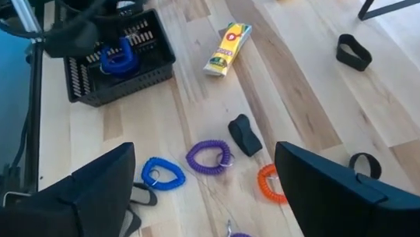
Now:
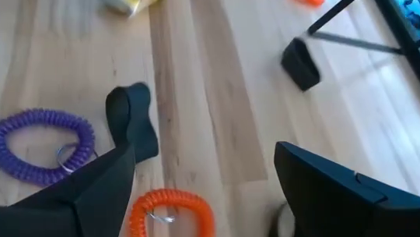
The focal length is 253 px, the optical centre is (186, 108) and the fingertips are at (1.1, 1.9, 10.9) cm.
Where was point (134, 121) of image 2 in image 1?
[244, 135]
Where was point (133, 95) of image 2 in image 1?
[239, 123]
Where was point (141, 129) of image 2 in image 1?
[249, 138]
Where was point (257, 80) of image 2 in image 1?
[319, 78]
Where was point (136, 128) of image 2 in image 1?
[246, 138]
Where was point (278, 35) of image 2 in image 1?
[330, 34]
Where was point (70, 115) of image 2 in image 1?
[214, 140]
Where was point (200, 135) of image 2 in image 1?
[286, 129]
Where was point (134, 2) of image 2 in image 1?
[223, 69]
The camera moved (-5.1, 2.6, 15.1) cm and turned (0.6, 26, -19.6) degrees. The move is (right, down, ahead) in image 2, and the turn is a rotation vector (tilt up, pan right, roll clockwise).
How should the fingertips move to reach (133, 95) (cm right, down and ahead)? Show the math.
Same point in image 1: (239, 123)
Lens distortion: small, but the parallax is too slight for a reliable depth
Depth by eye: about 15.3 cm
Right of the camera = (x - centre x) * depth / focal length = (133 - 186) * 15.3 / 253 = -3.2 cm
Down from the camera = (y - centre y) * depth / focal length = (95 - 108) * 15.3 / 253 = -0.8 cm
Offset = (right, down, depth) - fingertips = (-3.2, -0.8, 15.3) - (1.1, 1.9, 10.9) = (-4.3, -2.7, 4.4) cm
Between the fingers? no
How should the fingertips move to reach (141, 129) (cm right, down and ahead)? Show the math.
Same point in image 1: (249, 138)
Lens distortion: small, but the parallax is too slight for a reliable depth
Depth by eye: about 15.3 cm
Right of the camera = (x - centre x) * depth / focal length = (141 - 186) * 15.3 / 253 = -2.7 cm
Down from the camera = (y - centre y) * depth / focal length = (129 - 108) * 15.3 / 253 = 1.3 cm
Offset = (right, down, depth) - fingertips = (-2.7, 1.3, 15.3) - (1.1, 1.9, 10.9) = (-3.8, -0.6, 4.4) cm
Between the fingers? no
